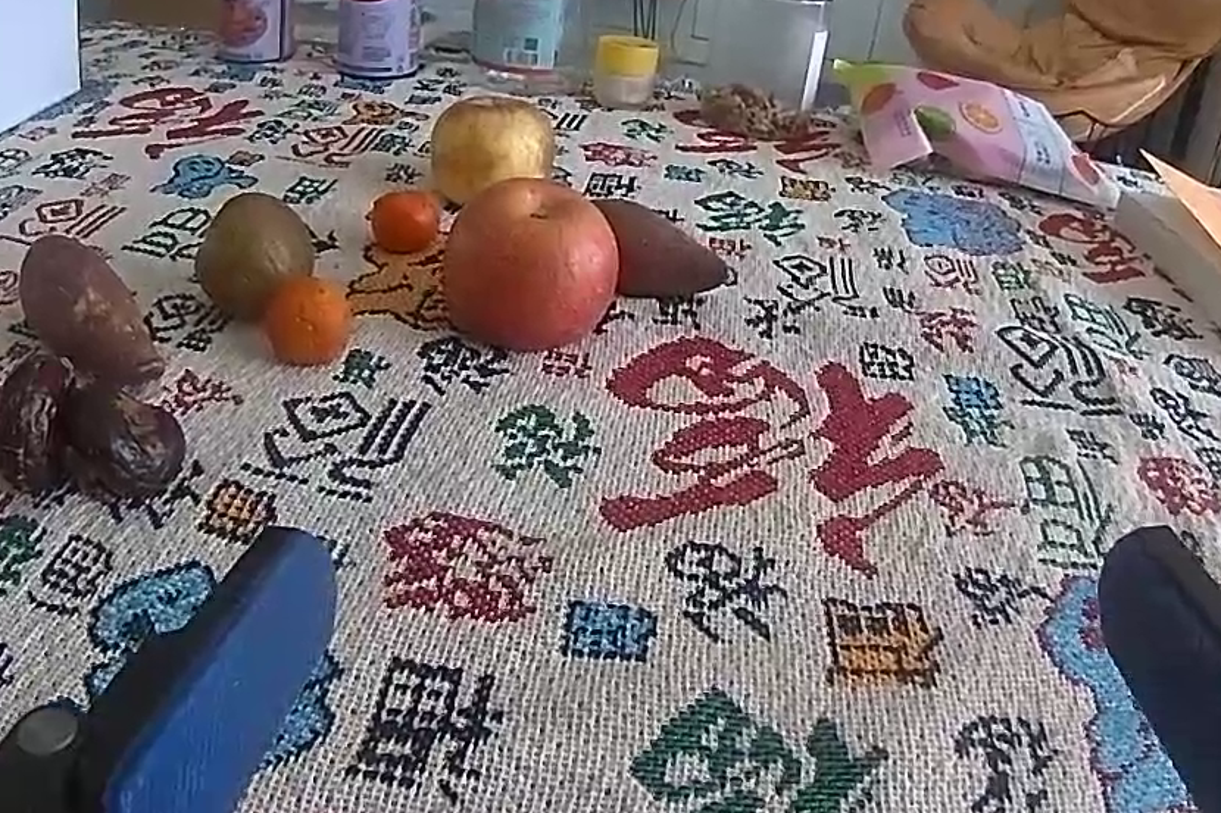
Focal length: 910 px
1. Looking at this photo, what's the depth of the red apple at pixel (530, 252), in cm? Return JSON.
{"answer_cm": 32.2}
2. The red apple at pixel (530, 252) — how wide is it in reality, in cm? Return JSON.
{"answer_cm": 6.6}
3. Tell me the distance from the viewpoint to the woven cloth at pixel (717, 790). (in cm) Return JSON.
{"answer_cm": 18.6}
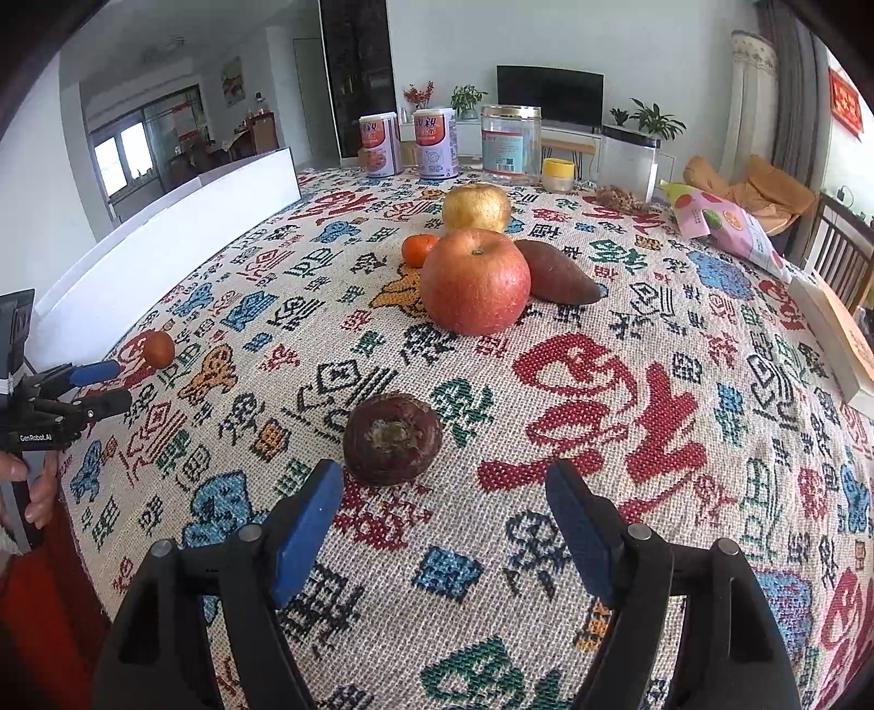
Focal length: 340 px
4. Looking at this photo, what's the depth of the sweet potato at pixel (556, 279), in cm? Return JSON.
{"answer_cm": 20.4}
5. The dark brown round fruit at pixel (393, 437) — how wide is it in reality, in cm? Return JSON.
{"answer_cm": 4.2}
6. Tell me the distance from the viewpoint to the dark brown round fruit at pixel (393, 437). (in cm) Return JSON.
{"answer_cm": 13.6}
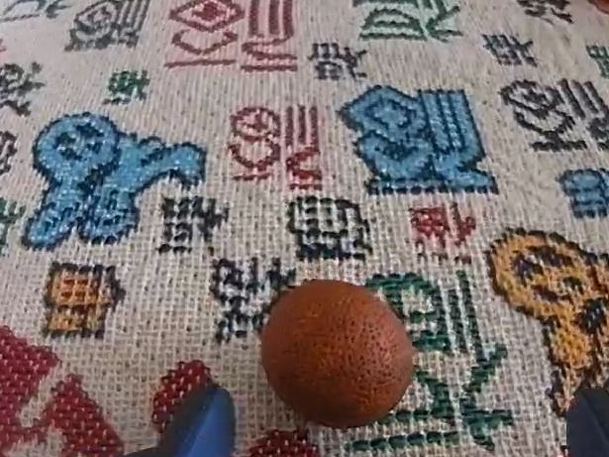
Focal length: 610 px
7. Looking at this photo, what's the depth of the dark brown fruit at pixel (335, 351), in cm? Return JSON.
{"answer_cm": 11.3}
8. The dark brown fruit at pixel (335, 351) — how wide is it in reality, in cm? Return JSON.
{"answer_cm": 3.1}
